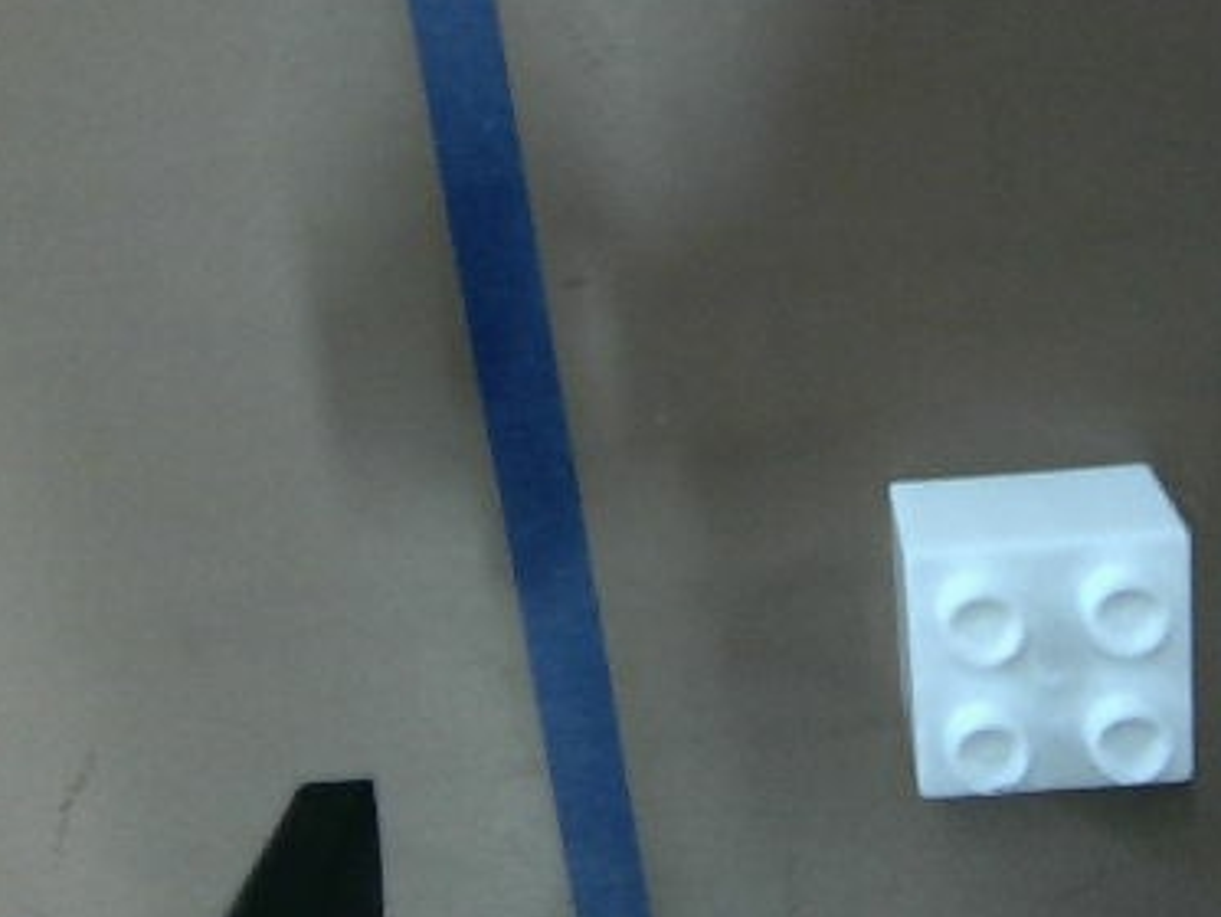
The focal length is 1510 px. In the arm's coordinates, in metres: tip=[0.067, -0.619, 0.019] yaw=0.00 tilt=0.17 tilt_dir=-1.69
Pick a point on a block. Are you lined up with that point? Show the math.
Block: at (1042, 627)
Going straight down, the gripper lands at: (828, 660)
Error right in the image: about 0.022 m
Error up in the image: about 0.013 m
Image right, in the arm's axes = (cos(yaw), sin(yaw)) = (cos(0.00), sin(0.00)) = (1.000, 0.000)
Image up, in the arm's axes = (-sin(yaw), cos(yaw)) = (0.000, 1.000)
Move = error right * image right + error up * image up = 0.022 * (1.000, 0.000) + 0.013 * (0.000, 1.000) = (0.022, 0.013) m
Goal = tip + move = (0.067, -0.619) + (0.022, 0.013) = (0.089, -0.606) m
Length of the move = sqrt(0.022^2 + 0.013^2) = 0.026 m
Lined up (within 0.02 m)? 0.026 >= 0.02, so no
